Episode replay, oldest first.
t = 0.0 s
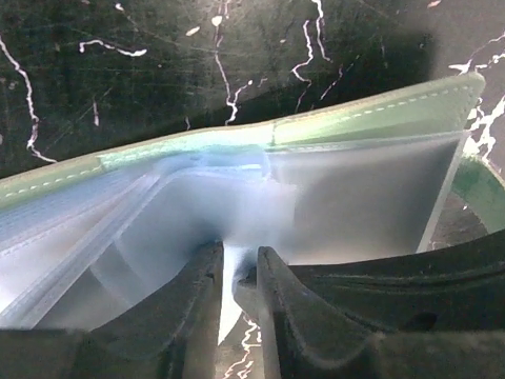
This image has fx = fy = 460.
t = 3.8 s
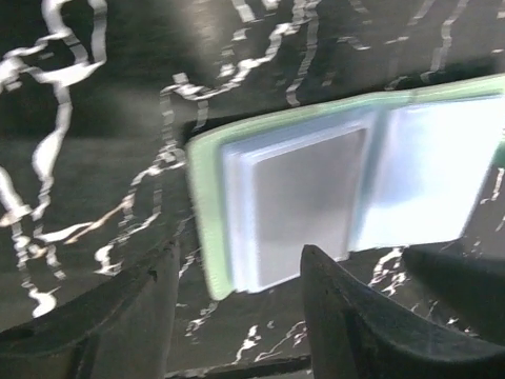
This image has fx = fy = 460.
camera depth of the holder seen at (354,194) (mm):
221
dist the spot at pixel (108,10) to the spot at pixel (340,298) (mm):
112
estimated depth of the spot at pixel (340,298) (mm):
95
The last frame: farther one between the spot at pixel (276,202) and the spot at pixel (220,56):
spot at pixel (276,202)
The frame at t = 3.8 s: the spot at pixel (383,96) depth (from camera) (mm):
199
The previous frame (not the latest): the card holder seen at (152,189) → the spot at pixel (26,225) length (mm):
34
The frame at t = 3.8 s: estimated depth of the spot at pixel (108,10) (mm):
143
